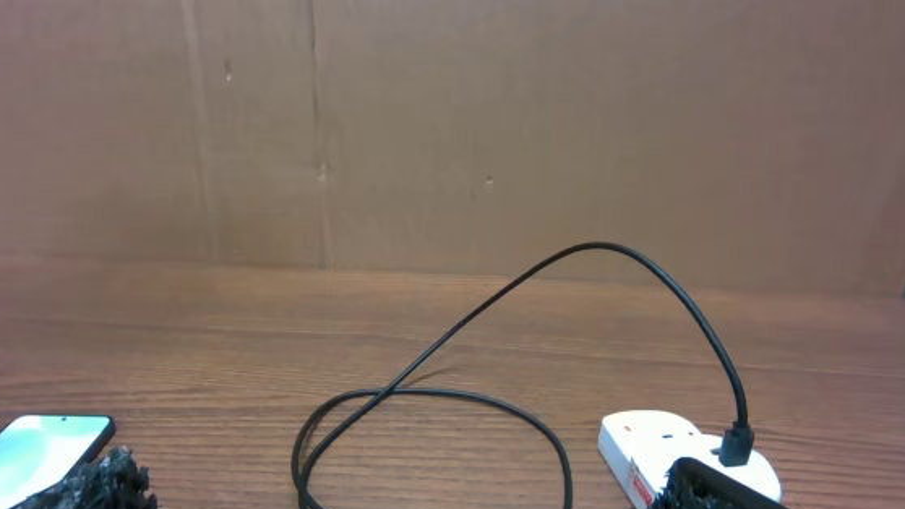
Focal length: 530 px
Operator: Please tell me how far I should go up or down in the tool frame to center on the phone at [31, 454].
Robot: 17.1 centimetres down
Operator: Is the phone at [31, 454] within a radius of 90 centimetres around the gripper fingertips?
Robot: yes
